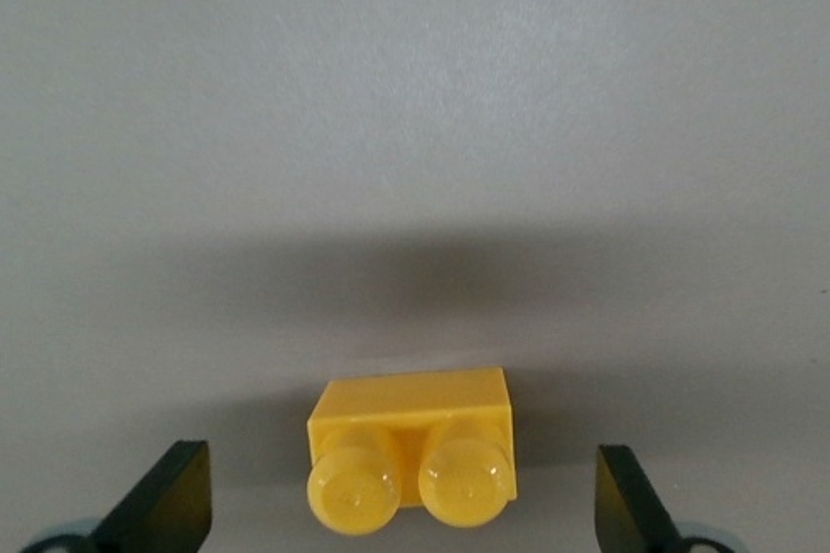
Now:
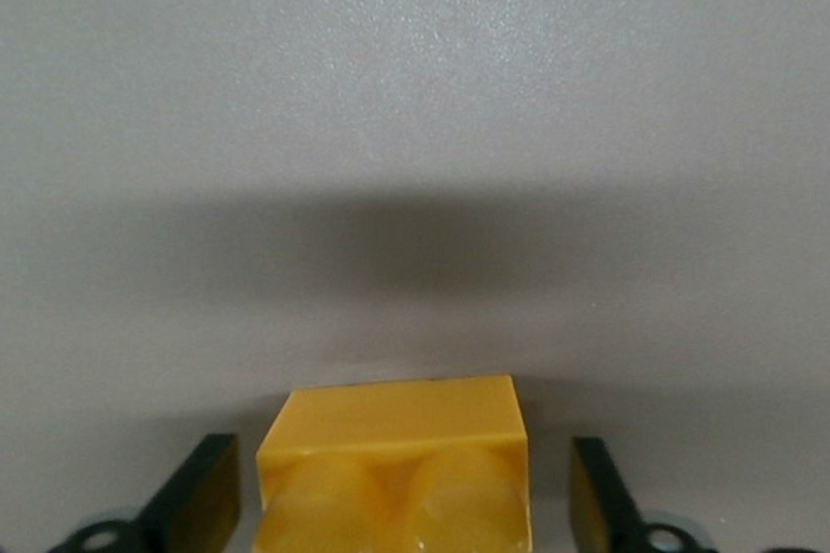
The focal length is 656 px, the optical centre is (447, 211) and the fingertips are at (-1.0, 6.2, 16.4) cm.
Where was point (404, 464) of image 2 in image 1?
[418, 428]
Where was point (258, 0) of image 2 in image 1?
[305, 77]
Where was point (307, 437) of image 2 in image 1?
[344, 411]
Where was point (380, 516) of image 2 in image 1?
[400, 465]
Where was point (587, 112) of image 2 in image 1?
[559, 160]
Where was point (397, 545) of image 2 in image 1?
[414, 485]
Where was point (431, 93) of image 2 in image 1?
[437, 148]
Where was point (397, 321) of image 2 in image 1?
[412, 326]
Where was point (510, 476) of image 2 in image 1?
[498, 437]
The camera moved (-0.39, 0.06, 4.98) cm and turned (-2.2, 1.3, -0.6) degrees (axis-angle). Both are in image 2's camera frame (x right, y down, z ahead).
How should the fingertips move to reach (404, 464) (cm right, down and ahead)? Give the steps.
In image 1: (418, 428)
Lens distortion: small
Corrected for the turn = (418, 428) rotated by (2.2, -1.3, 0.6) degrees = (401, 400)
Disparity in y = 400 - 464 = -64 px
Pixels from centre = 400 - 211 = 189 px
Depth = (focal length · move down - pixels from centre · move ahead) / disparity = (656 · 0.06 - 189 · 4.98) / (-64) = (39.36 - 941.22) / (-64) = -901.86 / (-64) = 14.1 cm
Right of the camera = (x - centre x) · depth / focal length = (404 - 447) · 14.1 / 656 = -0.9 cm
Down from the camera = (y - centre y) · depth / focal length = (464 - 211) · 14.1 / 656 = 5.4 cm
Offset = (right, down, depth) - fingertips = (-0.9, 5.4, 14.1) - (-1.0, 6.2, 16.4) = (0.1, -0.8, -2.3) cm
If I closed now, would that point be between the fingertips? yes
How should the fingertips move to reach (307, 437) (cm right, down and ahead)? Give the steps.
In image 1: (344, 411)
Lens distortion: small
Corrected for the turn = (344, 411) rotated by (2.2, -1.3, 0.6) degrees = (328, 383)
Disparity in y = 383 - 437 = -54 px
Pixels from centre = 383 - 211 = 172 px
Depth = (focal length · move down - pixels from centre · move ahead) / disparity = (656 · 0.06 - 172 · 4.98) / (-54) = (39.36 - 856.56) / (-54) = -817.2 / (-54) = 15.1 cm
Right of the camera = (x - centre x) · depth / focal length = (307 - 447) · 15.1 / 656 = -3.2 cm
Down from the camera = (y - centre y) · depth / focal length = (437 - 211) · 15.1 / 656 = 5.2 cm
Offset = (right, down, depth) - fingertips = (-3.2, 5.2, 15.1) - (-1.0, 6.2, 16.4) = (-2.2, -1.0, -1.3) cm
If I closed now, would that point be between the fingertips? maybe
